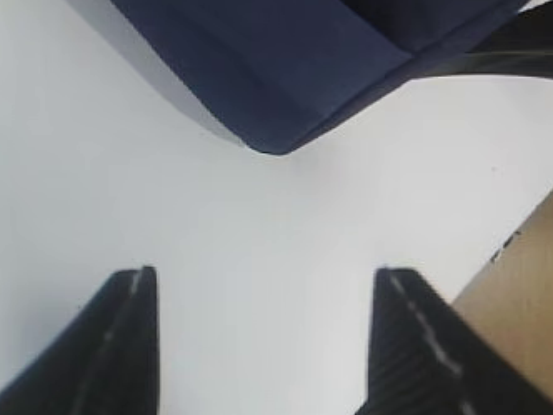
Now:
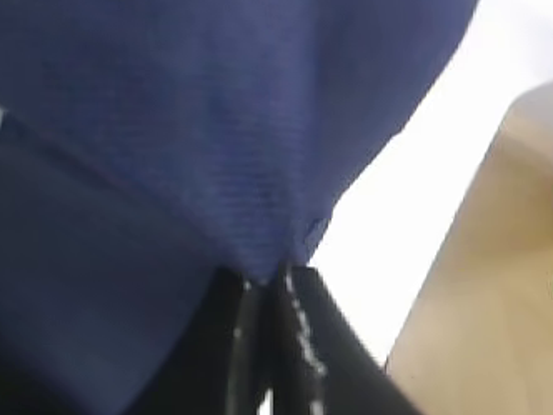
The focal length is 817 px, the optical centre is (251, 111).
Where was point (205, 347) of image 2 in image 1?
on the gripper
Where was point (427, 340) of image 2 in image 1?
[517, 271]
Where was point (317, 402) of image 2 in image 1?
on the gripper
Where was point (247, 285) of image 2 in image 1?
on the gripper
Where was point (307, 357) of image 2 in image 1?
on the gripper
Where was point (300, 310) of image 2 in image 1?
on the gripper
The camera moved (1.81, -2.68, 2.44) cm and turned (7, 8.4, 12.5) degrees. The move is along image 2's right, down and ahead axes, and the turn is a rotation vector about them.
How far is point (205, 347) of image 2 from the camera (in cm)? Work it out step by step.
Match in image 1: it moves with the camera, so can't triangulate
Depth ≈ 9.2 cm
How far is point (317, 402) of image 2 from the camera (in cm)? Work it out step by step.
Match in image 1: it moves with the camera, so can't triangulate
Depth ≈ 8.1 cm
